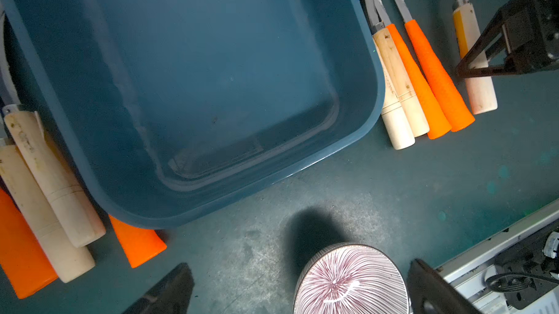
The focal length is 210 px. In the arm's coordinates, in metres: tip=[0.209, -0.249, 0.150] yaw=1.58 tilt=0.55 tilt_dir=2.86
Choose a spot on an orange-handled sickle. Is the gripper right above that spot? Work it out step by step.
Orange-handled sickle: at (439, 123)
Where the gripper would land: (271, 218)
Offset right in the image ≈ 0.204 m
Offset up in the image ≈ 0.103 m
Image right, in the arm's axes = (cos(yaw), sin(yaw)) = (cos(1.58), sin(1.58)) = (-0.009, 1.000)
Image up, in the arm's axes = (-sin(yaw), cos(yaw)) = (-1.000, -0.009)
Move = offset right · image right + offset up · image up = 0.204 · (-0.009, 1.000) + 0.103 · (-1.000, -0.009) = (-0.105, 0.203) m
New position = tip + move = (0.209, -0.249) + (-0.105, 0.203) = (0.104, -0.046) m
Distance to move = √((-0.105)² + 0.203²) = 0.229 m
Lined up (within 0.02 m)? 0.229 ≥ 0.02, so no
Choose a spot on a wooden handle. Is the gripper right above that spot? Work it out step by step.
Wooden handle: at (70, 204)
Where the gripper would land: (271, 218)
Offset right in the image ≈ -0.184 m
Offset up in the image ≈ 0.023 m
Image right, in the arm's axes = (cos(yaw), sin(yaw)) = (cos(1.58), sin(1.58)) = (-0.009, 1.000)
Image up, in the arm's axes = (-sin(yaw), cos(yaw)) = (-1.000, -0.009)
Move = offset right · image right + offset up · image up = -0.184 · (-0.009, 1.000) + 0.023 · (-1.000, -0.009) = (-0.021, -0.184) m
New position = tip + move = (0.209, -0.249) + (-0.021, -0.184) = (0.188, -0.433) m
Distance to move = √((-0.021)² + (-0.184)²) = 0.185 m
Lined up (within 0.02 m)? 0.185 ≥ 0.02, so no
